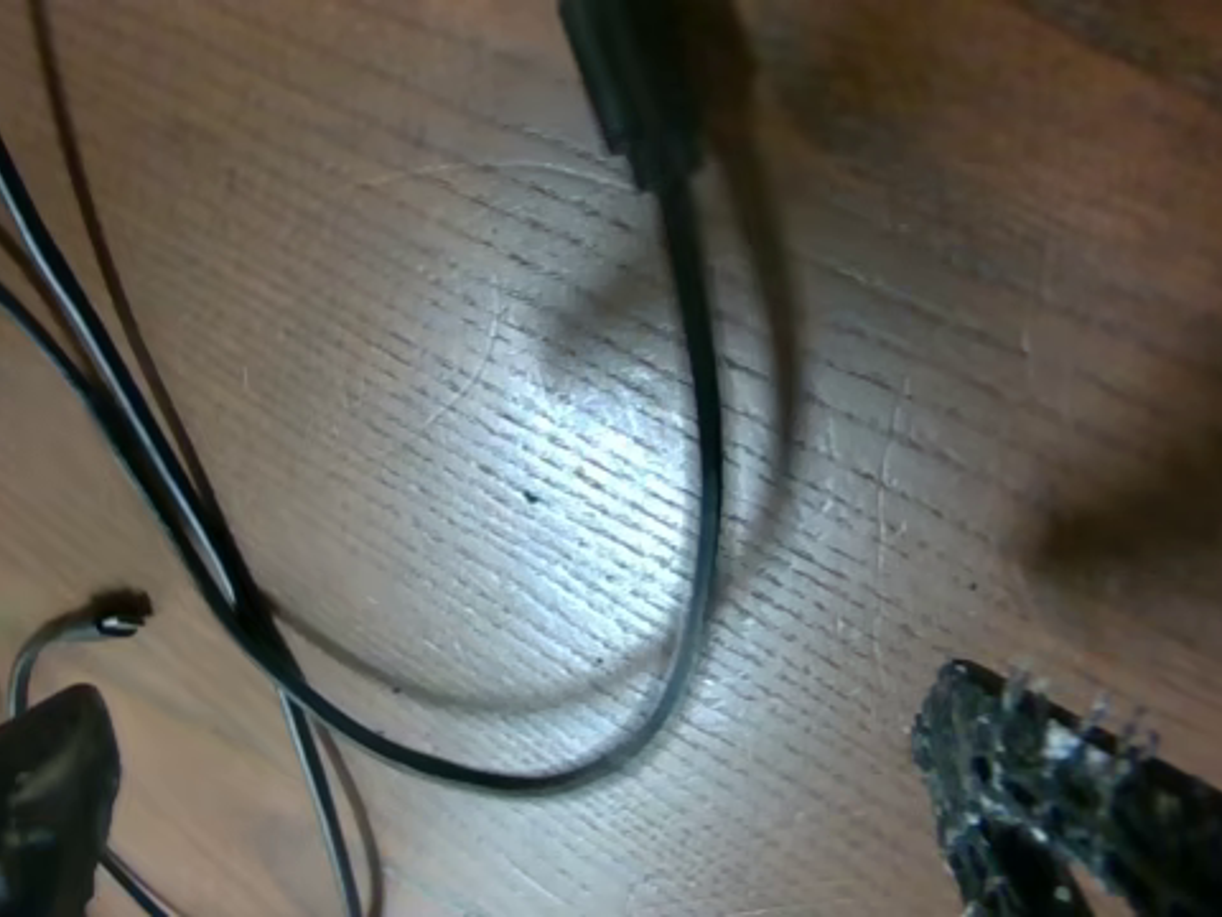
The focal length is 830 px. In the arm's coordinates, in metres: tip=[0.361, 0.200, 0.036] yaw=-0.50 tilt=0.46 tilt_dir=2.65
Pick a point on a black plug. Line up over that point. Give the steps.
Black plug: pixel (660, 136)
Spot straight below the gripper: (628, 562)
Error right in the picture: about 0.001 m
Error up in the picture: about 0.064 m
Picture right, in the arm's axes = (cos(yaw), sin(yaw)) = (cos(-0.50), sin(-0.50)) = (0.878, -0.479)
Picture up, in the arm's axes = (-sin(yaw), cos(yaw)) = (0.479, 0.878)
Move = error right * picture right + error up * picture up = 0.001 * (0.878, -0.479) + 0.064 * (0.479, 0.878) = (0.032, 0.056) m
Target = tip + move = (0.361, 0.200) + (0.032, 0.056) = (0.393, 0.256) m
Length of the move = sqrt(0.032^2 + 0.056^2) = 0.064 m
Lined up already (within 0.02 m)? 0.064 >= 0.02, so no
